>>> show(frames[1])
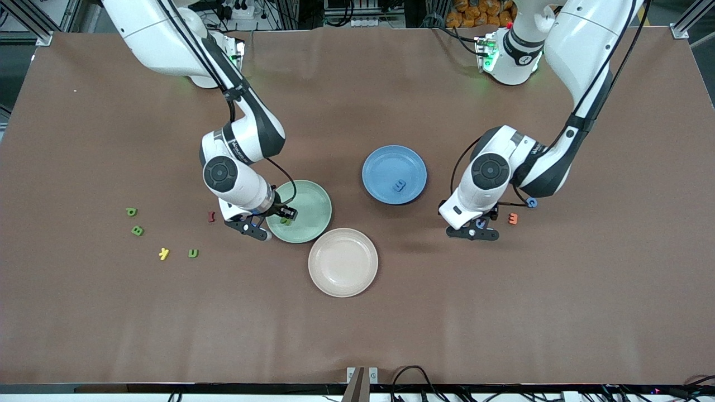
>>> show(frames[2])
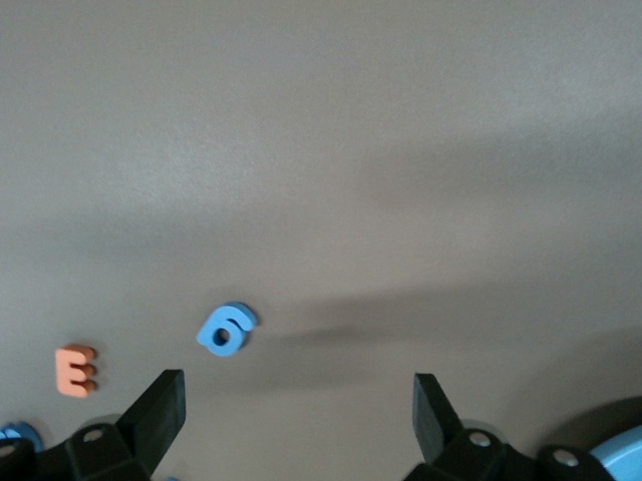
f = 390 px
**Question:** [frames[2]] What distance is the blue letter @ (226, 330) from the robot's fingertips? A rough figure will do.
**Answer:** 0.08 meters.

